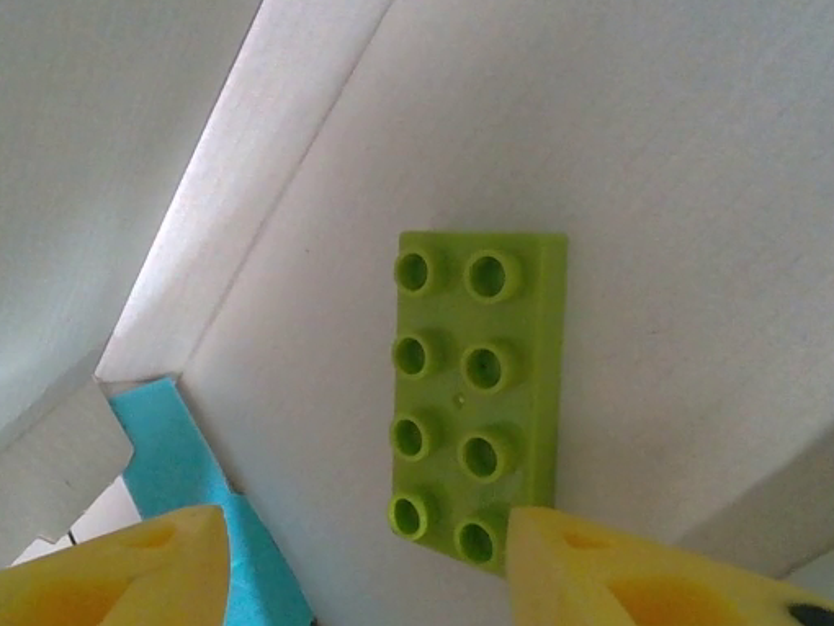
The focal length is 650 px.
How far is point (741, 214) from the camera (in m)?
0.099
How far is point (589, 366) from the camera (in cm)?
11.6
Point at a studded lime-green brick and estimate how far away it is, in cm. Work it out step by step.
Location: (478, 397)
Opposite edges: (472, 564), (482, 232)
Size in the image = √((482 - 472)² + (564 - 232)²) = 332 px
True size ≈ 6.1 cm
Depth = focal length × true size / size in the image = 650 × 6.1 / 332 = 11.9 cm
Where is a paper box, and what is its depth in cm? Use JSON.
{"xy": [653, 103], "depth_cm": 10.6}
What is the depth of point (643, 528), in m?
0.110
